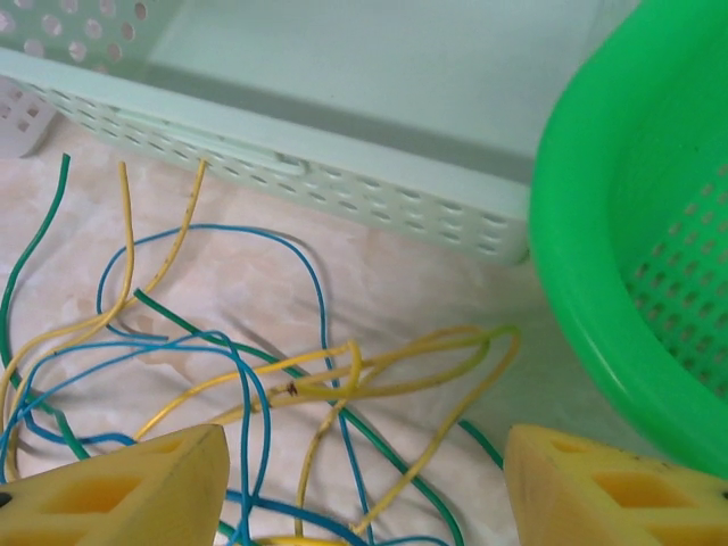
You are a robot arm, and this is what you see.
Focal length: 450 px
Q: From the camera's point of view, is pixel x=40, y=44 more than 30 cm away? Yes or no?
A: No
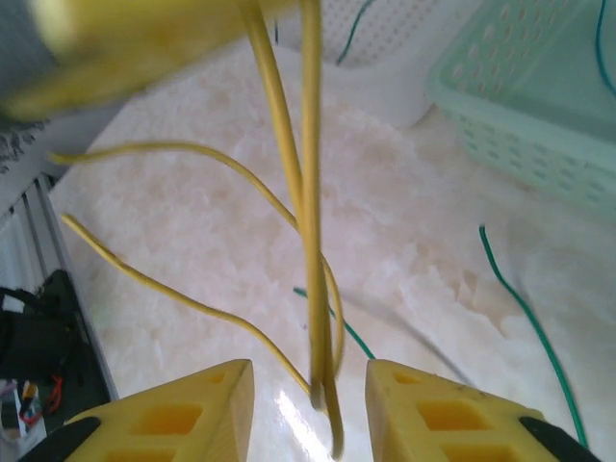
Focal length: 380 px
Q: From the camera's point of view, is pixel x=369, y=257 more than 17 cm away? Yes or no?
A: Yes
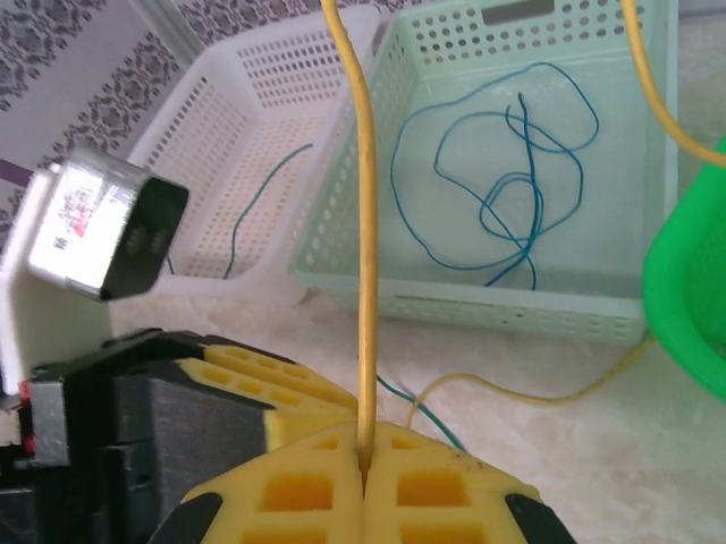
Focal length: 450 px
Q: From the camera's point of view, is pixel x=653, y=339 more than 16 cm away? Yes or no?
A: Yes
